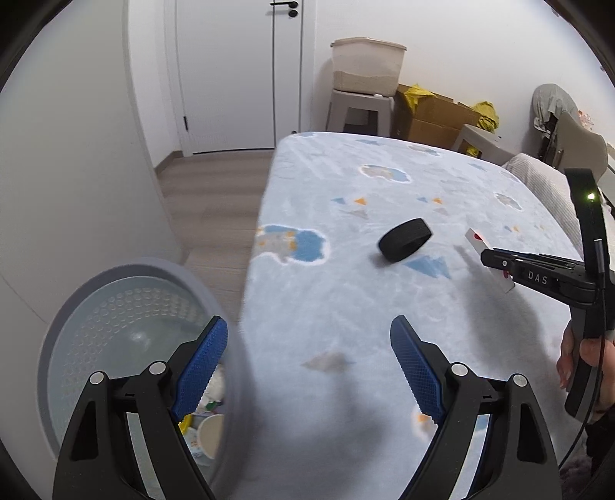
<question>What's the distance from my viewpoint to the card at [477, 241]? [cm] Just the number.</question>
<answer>22</answer>
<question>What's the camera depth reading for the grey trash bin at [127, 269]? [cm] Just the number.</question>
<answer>20</answer>
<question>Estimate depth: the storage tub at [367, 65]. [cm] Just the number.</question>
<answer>78</answer>
